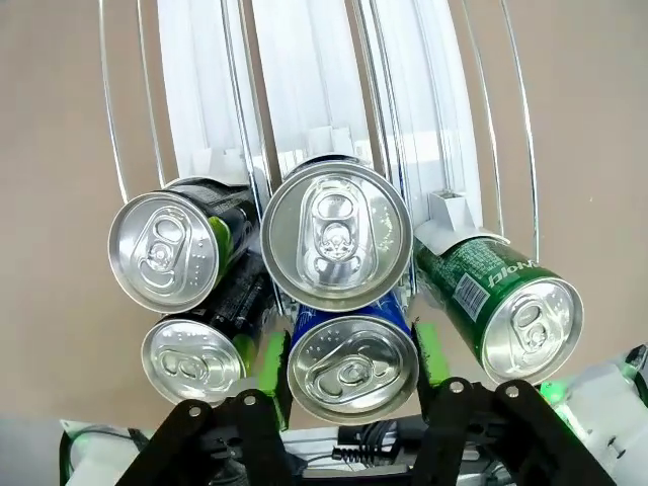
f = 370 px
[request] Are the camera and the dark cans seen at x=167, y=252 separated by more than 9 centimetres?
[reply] Yes
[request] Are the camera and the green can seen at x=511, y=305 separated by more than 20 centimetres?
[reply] No
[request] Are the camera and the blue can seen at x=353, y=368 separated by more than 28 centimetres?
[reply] No
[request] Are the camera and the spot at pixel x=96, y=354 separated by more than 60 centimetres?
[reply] No
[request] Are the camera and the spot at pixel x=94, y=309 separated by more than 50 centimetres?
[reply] No
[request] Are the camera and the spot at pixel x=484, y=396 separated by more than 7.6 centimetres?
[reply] Yes
